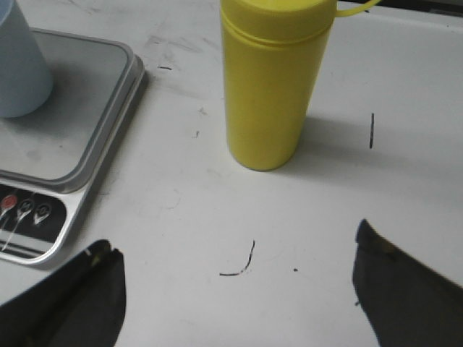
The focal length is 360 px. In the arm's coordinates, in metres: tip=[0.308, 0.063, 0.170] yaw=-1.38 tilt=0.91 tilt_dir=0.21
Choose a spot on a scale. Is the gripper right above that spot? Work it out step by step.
Scale: at (55, 147)
Spot straight below the gripper: (245, 327)
Offset right in the image ≈ -0.142 m
Offset up in the image ≈ 0.125 m
Image right, in the arm's axes = (cos(yaw), sin(yaw)) = (cos(-1.38), sin(-1.38)) = (0.190, -0.982)
Image up, in the arm's axes = (-sin(yaw), cos(yaw)) = (0.982, 0.190)
Move = offset right × image right + offset up × image up = -0.142 × (0.190, -0.982) + 0.125 × (0.982, 0.190) = (0.096, 0.163) m
Target = tip + move = (0.308, 0.063) + (0.096, 0.163) = (0.404, 0.226) m
Distance to move = √(0.096² + 0.163²) = 0.189 m
Lined up (within 0.02 m)? 0.189 ≥ 0.02, so no
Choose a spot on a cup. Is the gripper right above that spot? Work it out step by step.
Cup: at (26, 81)
Spot straight below the gripper: (245, 327)
Offset right in the image ≈ -0.154 m
Offset up in the image ≈ 0.160 m
Image right, in the arm's axes = (cos(yaw), sin(yaw)) = (cos(-1.38), sin(-1.38)) = (0.190, -0.982)
Image up, in the arm's axes = (-sin(yaw), cos(yaw)) = (0.982, 0.190)
Move = offset right × image right + offset up × image up = -0.154 × (0.190, -0.982) + 0.160 × (0.982, 0.190) = (0.128, 0.182) m
Target = tip + move = (0.308, 0.063) + (0.128, 0.182) = (0.436, 0.245) m
Distance to move = √(0.128² + 0.182²) = 0.223 m
Lined up (within 0.02 m)? 0.223 ≥ 0.02, so no
